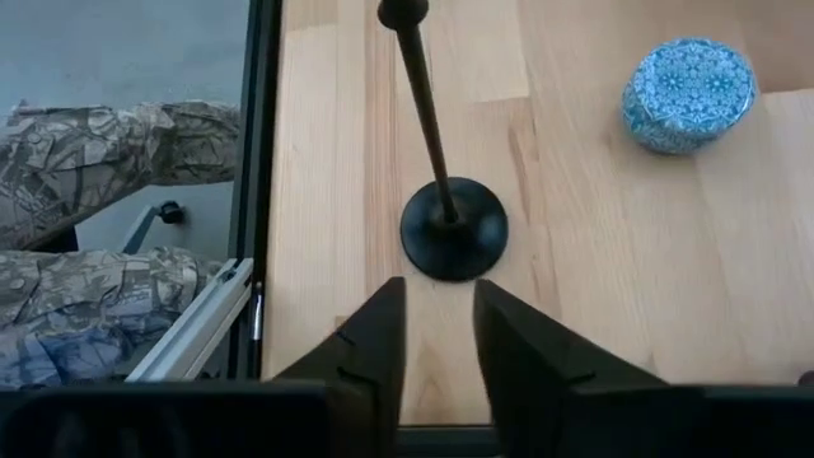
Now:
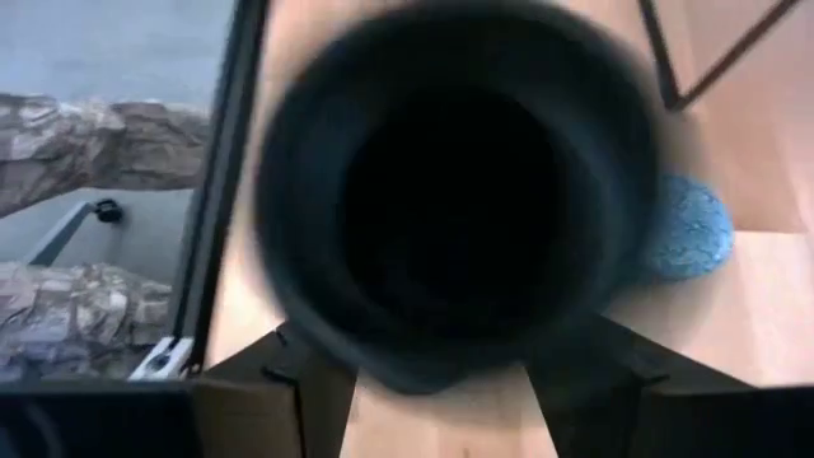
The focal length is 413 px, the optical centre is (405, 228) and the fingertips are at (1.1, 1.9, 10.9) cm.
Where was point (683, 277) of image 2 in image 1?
[708, 134]
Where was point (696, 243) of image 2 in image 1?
[718, 99]
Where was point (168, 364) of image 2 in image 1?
[235, 276]
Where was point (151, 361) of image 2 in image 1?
[220, 277]
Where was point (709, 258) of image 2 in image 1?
[732, 112]
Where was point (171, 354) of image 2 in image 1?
[237, 270]
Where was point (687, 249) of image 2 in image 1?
[710, 106]
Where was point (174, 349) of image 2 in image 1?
[239, 266]
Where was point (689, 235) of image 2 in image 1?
[711, 93]
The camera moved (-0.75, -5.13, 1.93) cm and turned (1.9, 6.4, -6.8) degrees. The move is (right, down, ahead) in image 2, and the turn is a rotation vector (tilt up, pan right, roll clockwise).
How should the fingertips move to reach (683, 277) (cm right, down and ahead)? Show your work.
Match in image 1: (708, 134)
Lens distortion: small
Corrected for the turn = (708, 134) rotated by (-1.9, -6.4, 6.8) degrees = (648, 185)
Shift in y = 185 - 277 = -92 px
Pixels from centre = 185 - 228 = -43 px
Depth = (focal length × move down - pixels from centre × move ahead) / shift = (413 × (-5.13) - (-43) × 1.93) / (-92) = (-2118.69 - (-82.99)) / (-92) = -2035.7 / (-92) = 22.1 cm
Right of the camera ≈ 15.0 cm
Down from the camera ≈ 2.7 cm
Offset = (right, down, depth) - fingertips = (15.0, 2.7, 22.1) - (1.1, 1.9, 10.9) = (13.9, 0.8, 11.2) cm
Would the fingertips close on that exact spot? no
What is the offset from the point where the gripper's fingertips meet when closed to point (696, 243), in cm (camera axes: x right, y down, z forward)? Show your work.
Match in image 1: (718, 99)
Lens distortion: small
Corrected for the turn = (718, 99) rotated by (-1.9, -6.4, 6.8) degrees = (660, 155)
Shift in y = 155 - 243 = -88 px
Pixels from centre = 155 - 228 = -73 px
Depth = (focal length × move down - pixels from centre × move ahead) / shift = (413 × (-5.13) - (-73) × 1.93) / (-88) = (-2118.69 - (-140.89)) / (-88) = -1977.8 / (-88) = 22.5 cm
Right of the camera = (x - centre x) × depth / focal length = (696 - 405) × 22.5 / 413 = 15.9 cm
Down from the camera = (y - centre y) × depth / focal length = (243 - 228) × 22.5 / 413 = 0.8 cm
Offset = (right, down, depth) - fingertips = (15.9, 0.8, 22.5) - (1.1, 1.9, 10.9) = (14.8, -1.1, 11.6) cm
Would the fingertips close on that exact spot? no
